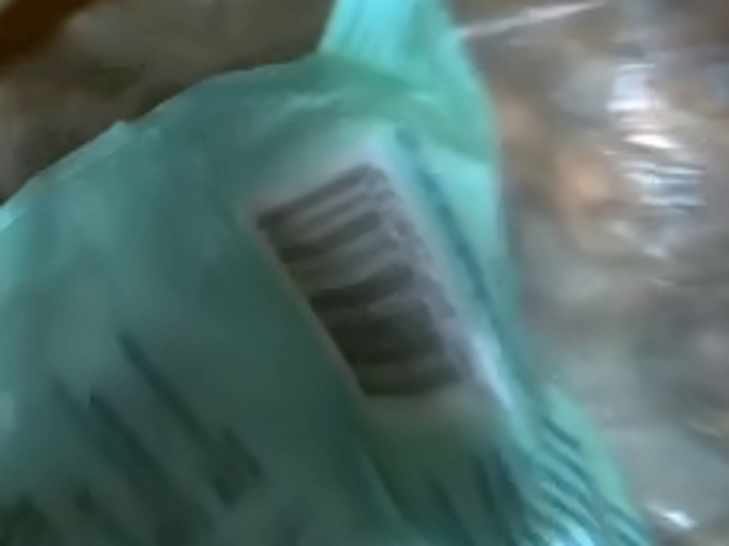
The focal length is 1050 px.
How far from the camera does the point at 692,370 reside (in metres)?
0.141

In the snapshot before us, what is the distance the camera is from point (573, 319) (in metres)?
0.138

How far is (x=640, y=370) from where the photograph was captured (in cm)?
14.1

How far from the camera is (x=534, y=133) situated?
13.1cm

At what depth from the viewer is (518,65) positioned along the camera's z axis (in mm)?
130

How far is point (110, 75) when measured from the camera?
12.6cm

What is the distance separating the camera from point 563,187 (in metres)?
0.132

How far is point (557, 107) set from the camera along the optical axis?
131mm
